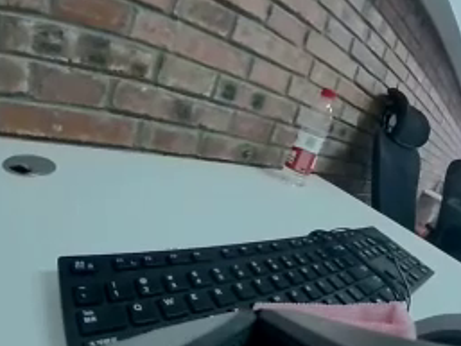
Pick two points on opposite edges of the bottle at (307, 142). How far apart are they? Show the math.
Real size ≈ 21.1 cm
Endpoints: (295, 181), (325, 89)
Size in pixels = √((325 - 295)² + (181 - 89)²) = 97 px
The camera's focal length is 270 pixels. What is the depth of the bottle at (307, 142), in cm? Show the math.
Distance = focal length × real size / size in pixels = 270 × 21.1 / 97 = 58.7 cm
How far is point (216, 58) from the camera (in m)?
0.47
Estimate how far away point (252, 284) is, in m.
0.20
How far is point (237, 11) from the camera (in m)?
0.45
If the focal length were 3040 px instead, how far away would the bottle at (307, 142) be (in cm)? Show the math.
Distance = focal length × real size / size in pixels = 3040 × 21.1 / 97 = 661.3 cm
